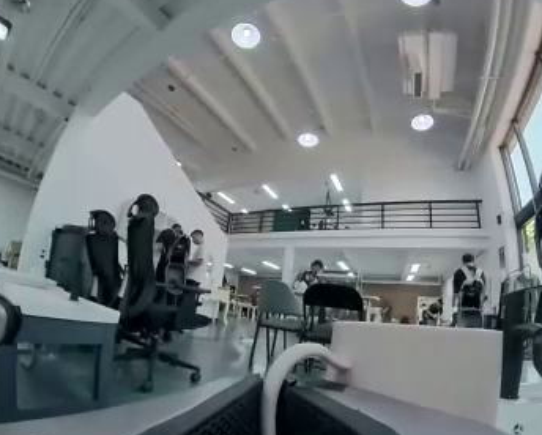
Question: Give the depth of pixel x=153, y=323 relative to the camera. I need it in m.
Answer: It's 1.200 m away.

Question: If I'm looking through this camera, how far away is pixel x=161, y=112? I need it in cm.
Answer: Depth: 616.6 cm.

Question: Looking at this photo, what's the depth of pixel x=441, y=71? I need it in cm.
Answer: Roughly 378.4 cm from the viewpoint.

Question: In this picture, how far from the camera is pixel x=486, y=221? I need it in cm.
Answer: About 448.2 cm.

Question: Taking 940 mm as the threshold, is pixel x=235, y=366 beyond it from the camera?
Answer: Yes.

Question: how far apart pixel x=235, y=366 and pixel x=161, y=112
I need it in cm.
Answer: I get 669.1 cm.

